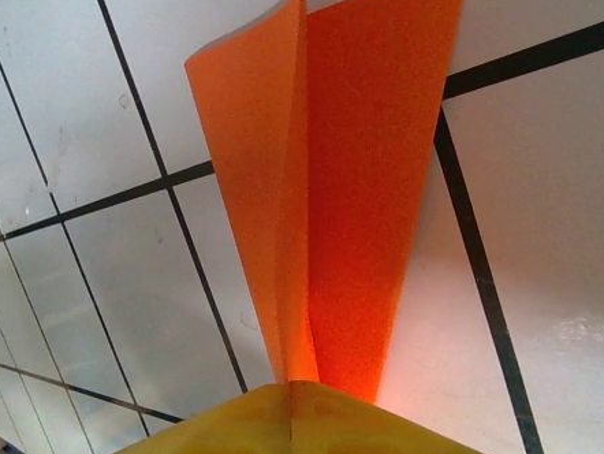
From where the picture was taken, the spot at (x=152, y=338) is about 8.9 in away.
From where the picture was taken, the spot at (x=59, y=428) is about 15.0 in away.
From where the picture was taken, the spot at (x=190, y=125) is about 6.2 in away.
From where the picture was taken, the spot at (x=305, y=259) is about 5.2 in away.
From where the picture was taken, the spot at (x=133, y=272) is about 8.5 in away.
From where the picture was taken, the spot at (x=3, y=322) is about 15.3 in away.
